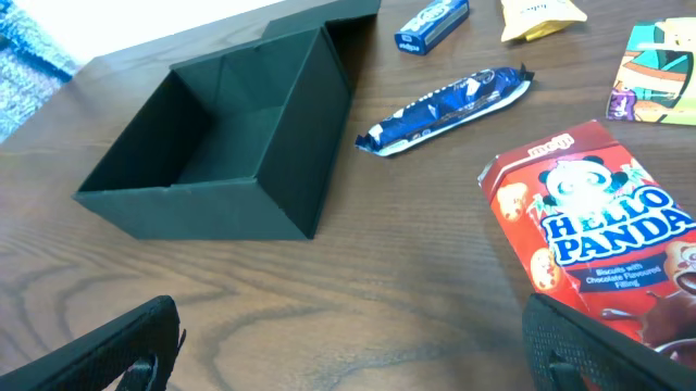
How long would the small blue packet located at <480, 93> be if I held it up to a ruler? 14.7 cm.
At what distance from the camera does the small blue packet located at <480, 93> appear? 27.6 cm.
How far is the small blue packet located at <480, 93> from the Hello Panda box located at <598, 227>? 14.6 cm.
Please check if the small blue packet located at <480, 93>'s width goes beyond 5 cm. Answer yes or no. No.
